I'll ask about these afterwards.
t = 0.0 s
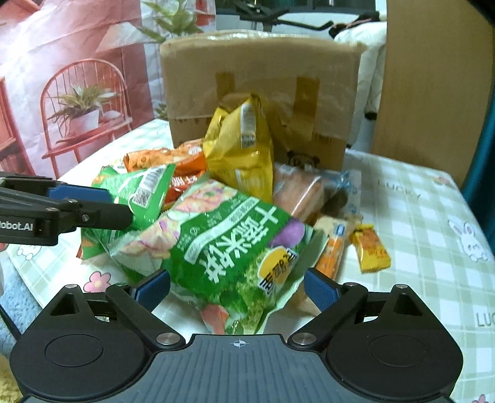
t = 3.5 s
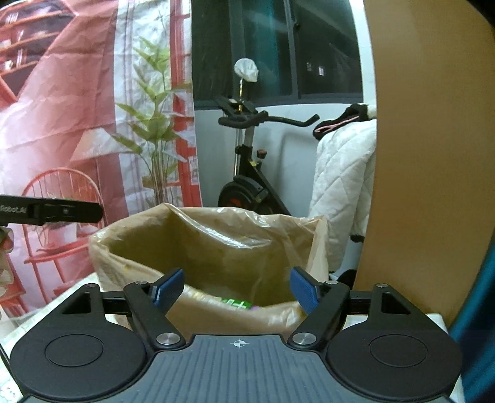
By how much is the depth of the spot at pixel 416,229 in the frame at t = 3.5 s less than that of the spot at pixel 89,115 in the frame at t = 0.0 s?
409 mm
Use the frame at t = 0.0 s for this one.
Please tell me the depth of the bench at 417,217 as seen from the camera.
approximately 311 mm
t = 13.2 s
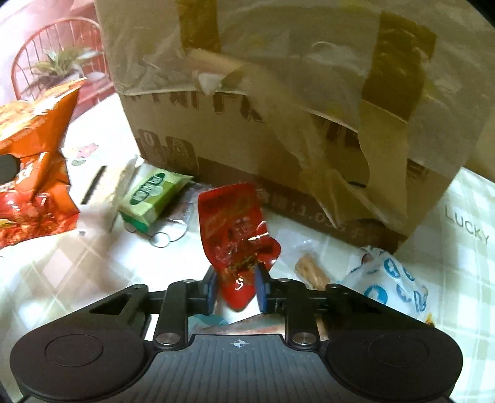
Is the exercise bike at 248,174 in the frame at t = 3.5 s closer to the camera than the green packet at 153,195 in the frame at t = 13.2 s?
no
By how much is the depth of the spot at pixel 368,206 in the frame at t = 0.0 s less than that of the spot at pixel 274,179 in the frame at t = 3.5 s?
1319 mm
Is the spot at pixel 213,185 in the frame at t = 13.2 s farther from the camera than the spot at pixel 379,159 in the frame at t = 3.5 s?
no
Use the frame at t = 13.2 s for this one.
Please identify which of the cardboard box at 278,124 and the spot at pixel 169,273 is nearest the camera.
the cardboard box at 278,124
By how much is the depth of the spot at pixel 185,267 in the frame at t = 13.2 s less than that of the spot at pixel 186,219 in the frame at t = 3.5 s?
226 mm
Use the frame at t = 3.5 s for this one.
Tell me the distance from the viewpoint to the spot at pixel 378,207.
approximately 480 mm
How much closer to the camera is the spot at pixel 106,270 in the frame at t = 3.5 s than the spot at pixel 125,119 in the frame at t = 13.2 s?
132 mm
